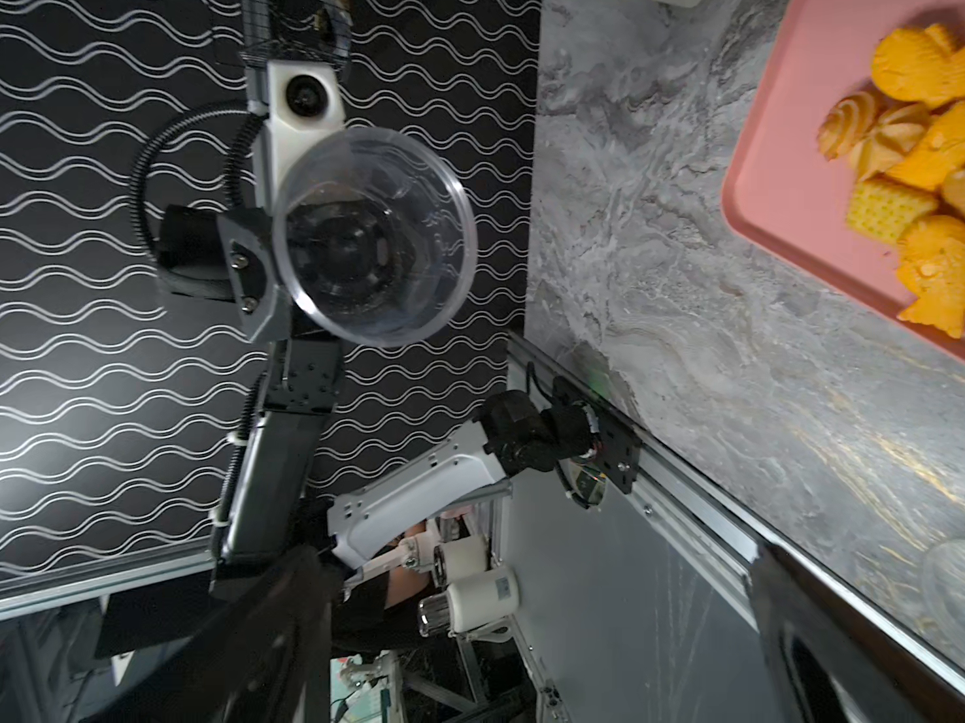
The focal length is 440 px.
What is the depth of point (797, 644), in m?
0.08
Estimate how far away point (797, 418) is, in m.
0.33
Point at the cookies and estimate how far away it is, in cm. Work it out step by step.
Pixel: (951, 163)
Opposite edges: (933, 118), (964, 167)
Span in pixels = sqrt((964 - 933)**2 + (167 - 118)**2) = 58 px
Physical span ~ 2.9 cm
Depth = focal length * physical span / span in pixels = 440 * 2.9 / 58 = 22.0 cm
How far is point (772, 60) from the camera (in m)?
0.33
